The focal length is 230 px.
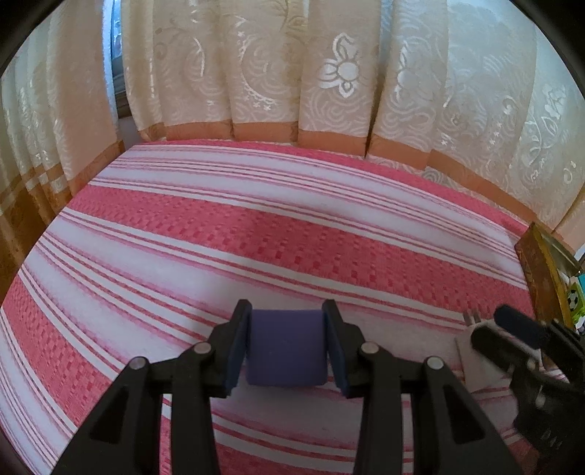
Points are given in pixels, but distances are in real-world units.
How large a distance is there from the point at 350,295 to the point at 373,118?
227 mm

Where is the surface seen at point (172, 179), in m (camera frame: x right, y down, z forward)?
(-0.130, -0.080, 0.224)

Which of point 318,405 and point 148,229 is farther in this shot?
point 148,229

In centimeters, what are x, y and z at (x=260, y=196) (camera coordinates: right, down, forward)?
(-2.4, -5.1, 20.7)

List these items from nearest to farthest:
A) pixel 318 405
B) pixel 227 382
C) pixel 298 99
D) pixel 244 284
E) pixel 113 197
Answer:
pixel 227 382 < pixel 318 405 < pixel 244 284 < pixel 113 197 < pixel 298 99

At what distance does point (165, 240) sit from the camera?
0.540ft

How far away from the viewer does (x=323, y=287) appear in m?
0.15

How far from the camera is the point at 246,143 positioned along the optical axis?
288mm

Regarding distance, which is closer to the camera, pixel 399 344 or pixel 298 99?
pixel 399 344

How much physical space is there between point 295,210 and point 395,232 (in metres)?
0.09

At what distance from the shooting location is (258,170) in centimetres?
23.8

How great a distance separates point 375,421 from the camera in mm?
44

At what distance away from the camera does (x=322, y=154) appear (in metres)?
0.28

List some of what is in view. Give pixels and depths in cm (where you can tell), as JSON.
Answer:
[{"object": "white adapter", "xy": [475, 365]}, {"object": "striped cloth", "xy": [256, 237], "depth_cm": 17.2}, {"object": "purple block", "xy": [285, 350], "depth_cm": 9.9}]

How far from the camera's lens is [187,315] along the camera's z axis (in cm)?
12.6

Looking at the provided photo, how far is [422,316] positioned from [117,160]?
1.456 ft

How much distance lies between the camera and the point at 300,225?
184 mm

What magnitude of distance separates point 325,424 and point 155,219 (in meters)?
0.21
